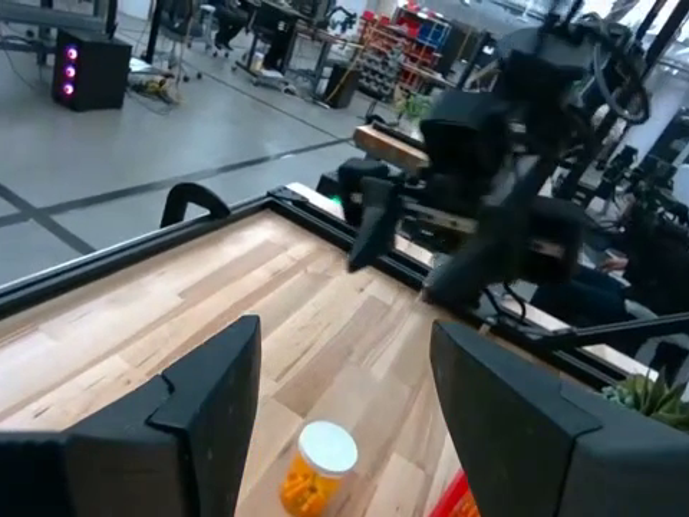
The forward distance from the fingertips along the tool axis to the white cap is 7 in.
In the wrist camera image, the vertical offset of the white cap from the gripper's pointing line is 8 in down.
